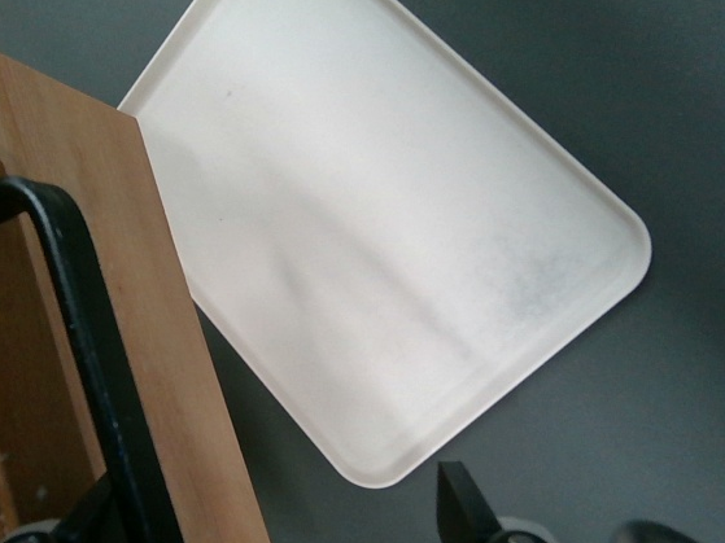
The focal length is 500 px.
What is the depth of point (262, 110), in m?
0.393
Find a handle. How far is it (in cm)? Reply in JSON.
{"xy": [0, 200], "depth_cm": 14.0}
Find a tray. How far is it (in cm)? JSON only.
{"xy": [394, 246], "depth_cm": 36.5}
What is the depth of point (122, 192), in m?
0.221
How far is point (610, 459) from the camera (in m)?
0.328
